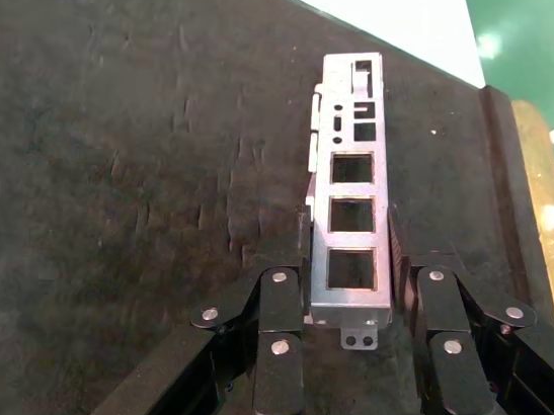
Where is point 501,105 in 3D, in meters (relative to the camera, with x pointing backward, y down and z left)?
(-0.280, -0.068, -0.149)

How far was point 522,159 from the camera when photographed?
268mm

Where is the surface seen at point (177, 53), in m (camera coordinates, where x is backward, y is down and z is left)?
(-0.174, -0.059, 0.037)

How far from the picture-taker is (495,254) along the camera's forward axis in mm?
231

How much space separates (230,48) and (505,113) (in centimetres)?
19.4

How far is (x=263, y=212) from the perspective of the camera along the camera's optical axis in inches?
6.68

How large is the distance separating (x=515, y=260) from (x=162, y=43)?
211 mm

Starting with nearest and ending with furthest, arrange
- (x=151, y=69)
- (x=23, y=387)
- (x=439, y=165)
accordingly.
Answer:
(x=23, y=387) → (x=151, y=69) → (x=439, y=165)

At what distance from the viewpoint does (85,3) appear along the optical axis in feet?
0.537

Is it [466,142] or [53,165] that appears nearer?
[53,165]

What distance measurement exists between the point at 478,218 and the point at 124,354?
189 mm

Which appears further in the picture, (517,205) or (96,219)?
(517,205)

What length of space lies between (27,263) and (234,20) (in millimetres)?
124

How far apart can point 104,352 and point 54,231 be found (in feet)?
0.128

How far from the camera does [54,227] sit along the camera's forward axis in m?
0.138

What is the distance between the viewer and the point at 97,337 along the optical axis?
0.133m

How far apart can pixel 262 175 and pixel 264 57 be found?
0.056m

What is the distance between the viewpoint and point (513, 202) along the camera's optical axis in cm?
25.0

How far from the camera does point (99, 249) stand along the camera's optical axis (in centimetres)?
14.1

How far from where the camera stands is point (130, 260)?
14.4 centimetres

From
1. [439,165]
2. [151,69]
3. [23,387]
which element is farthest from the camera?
[439,165]

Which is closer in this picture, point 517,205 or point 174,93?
point 174,93

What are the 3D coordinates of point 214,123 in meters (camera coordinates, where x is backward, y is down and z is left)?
(-0.172, -0.032, 0.023)
